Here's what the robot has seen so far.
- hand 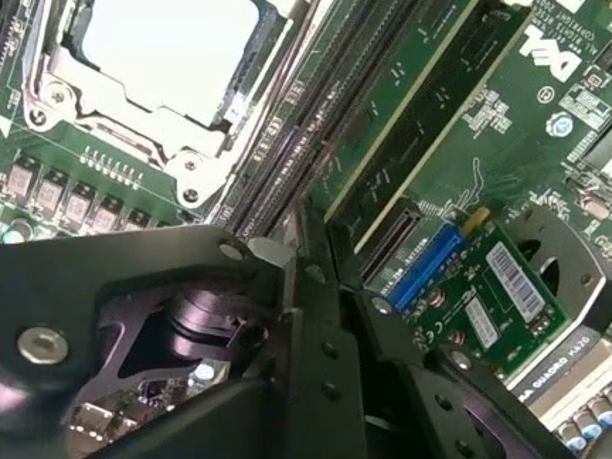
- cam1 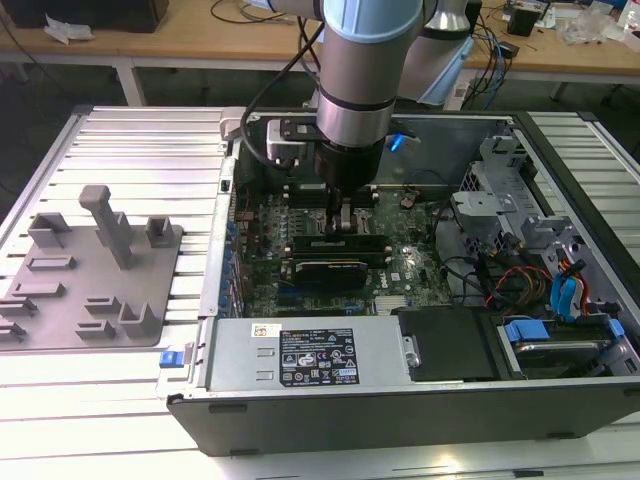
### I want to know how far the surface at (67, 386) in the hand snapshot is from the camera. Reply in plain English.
From where the picture was taken, the surface at (67, 386) in the hand snapshot is about 0.068 m away.

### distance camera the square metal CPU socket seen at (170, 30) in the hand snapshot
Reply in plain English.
Along the camera's viewing axis, the square metal CPU socket seen at (170, 30) in the hand snapshot is 0.165 m out.

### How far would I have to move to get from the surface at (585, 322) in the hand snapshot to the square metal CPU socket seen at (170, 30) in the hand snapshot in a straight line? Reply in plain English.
Going straight from the surface at (585, 322) in the hand snapshot to the square metal CPU socket seen at (170, 30) in the hand snapshot covers 0.137 m.

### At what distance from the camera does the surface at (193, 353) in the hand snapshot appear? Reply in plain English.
The distance between the lens and the surface at (193, 353) in the hand snapshot is 0.109 m.

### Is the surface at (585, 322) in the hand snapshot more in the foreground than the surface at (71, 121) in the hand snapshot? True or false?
True

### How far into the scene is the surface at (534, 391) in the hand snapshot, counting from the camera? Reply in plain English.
The distance between the lens and the surface at (534, 391) in the hand snapshot is 0.149 m.

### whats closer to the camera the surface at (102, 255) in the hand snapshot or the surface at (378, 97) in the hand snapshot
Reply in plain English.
Measured from the camera, the closer of the surface at (102, 255) in the hand snapshot and the surface at (378, 97) in the hand snapshot is the surface at (102, 255) in the hand snapshot.

